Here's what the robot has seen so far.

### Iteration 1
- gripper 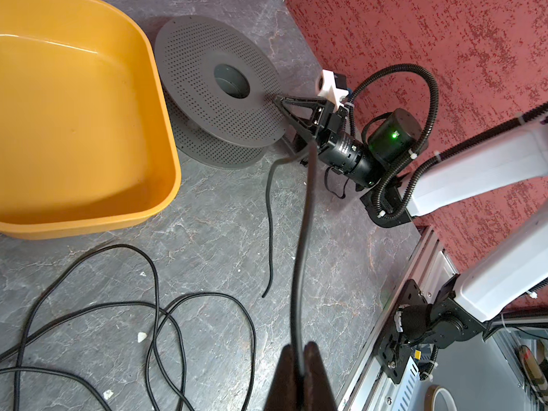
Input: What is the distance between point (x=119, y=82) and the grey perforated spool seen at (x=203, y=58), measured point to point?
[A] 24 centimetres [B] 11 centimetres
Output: [B]
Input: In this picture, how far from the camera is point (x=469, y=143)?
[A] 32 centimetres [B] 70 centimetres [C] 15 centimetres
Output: [A]
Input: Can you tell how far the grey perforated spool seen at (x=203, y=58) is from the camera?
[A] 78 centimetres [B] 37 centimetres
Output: [B]
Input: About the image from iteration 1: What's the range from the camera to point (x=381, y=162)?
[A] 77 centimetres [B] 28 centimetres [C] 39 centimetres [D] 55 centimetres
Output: [C]
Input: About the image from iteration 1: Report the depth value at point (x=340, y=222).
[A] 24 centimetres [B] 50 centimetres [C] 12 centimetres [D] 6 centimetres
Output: [B]

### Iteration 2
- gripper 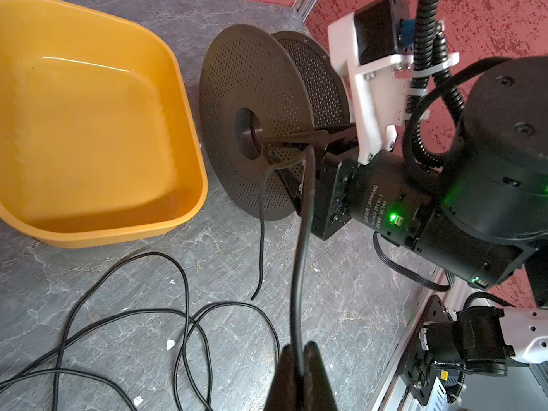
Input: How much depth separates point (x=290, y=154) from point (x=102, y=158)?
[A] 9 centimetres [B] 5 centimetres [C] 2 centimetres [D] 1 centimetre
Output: [A]
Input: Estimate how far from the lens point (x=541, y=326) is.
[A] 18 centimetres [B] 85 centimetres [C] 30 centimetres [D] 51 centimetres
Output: [C]
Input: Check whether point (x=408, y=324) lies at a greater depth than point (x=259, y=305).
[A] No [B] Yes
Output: [B]
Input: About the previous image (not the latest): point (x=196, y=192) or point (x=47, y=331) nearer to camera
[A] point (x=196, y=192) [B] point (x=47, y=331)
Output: [B]

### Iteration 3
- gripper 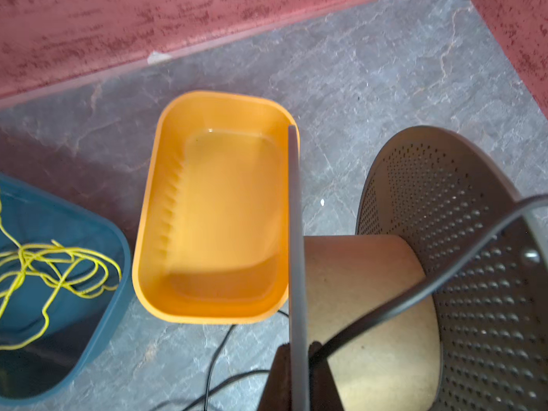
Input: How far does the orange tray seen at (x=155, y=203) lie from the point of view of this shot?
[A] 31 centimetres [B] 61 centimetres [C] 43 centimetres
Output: [A]
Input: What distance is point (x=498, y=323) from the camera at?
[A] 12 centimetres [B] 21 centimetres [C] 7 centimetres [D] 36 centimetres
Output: [C]
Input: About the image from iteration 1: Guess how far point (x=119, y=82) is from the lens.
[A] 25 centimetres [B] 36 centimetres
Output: [B]
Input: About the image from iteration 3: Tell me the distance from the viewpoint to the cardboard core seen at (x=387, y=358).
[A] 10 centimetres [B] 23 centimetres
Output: [A]

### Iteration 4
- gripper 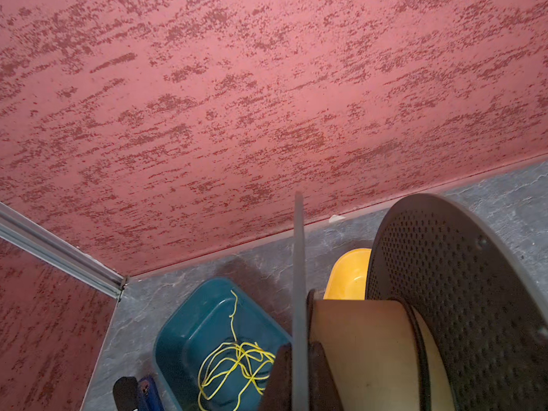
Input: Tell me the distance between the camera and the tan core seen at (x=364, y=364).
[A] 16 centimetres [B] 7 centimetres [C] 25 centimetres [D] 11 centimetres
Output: [D]
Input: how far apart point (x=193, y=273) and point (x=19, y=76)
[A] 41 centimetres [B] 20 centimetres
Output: [A]
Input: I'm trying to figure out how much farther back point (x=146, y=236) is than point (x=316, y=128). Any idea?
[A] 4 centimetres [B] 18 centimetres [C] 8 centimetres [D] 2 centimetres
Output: [B]
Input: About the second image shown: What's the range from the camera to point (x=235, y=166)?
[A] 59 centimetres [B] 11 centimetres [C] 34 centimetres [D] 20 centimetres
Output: [C]
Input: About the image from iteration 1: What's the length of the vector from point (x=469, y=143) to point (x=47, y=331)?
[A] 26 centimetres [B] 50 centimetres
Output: [B]
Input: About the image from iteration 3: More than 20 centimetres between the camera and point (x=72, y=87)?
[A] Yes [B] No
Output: [A]
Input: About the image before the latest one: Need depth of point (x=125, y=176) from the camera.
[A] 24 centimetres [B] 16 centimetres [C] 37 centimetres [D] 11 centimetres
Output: [C]
